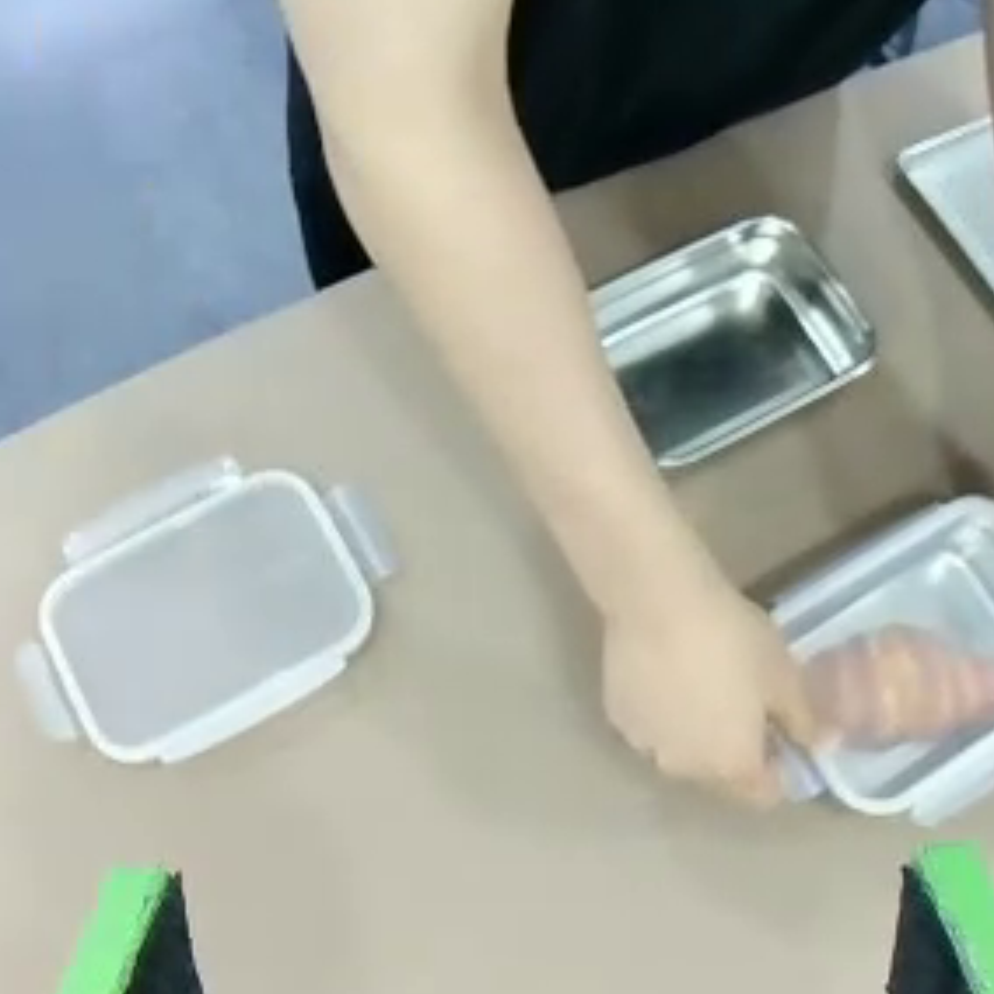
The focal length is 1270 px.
Query: Estimate the physical length of the container located at 208,603 from the picture. Measure in inches. Roughly is fine.
Result: About 9 inches.
Query: If I'm looking through this camera, how far away is the container located at 208,603? Measure in inches. Roughly is fine.
Result: About 29 inches.
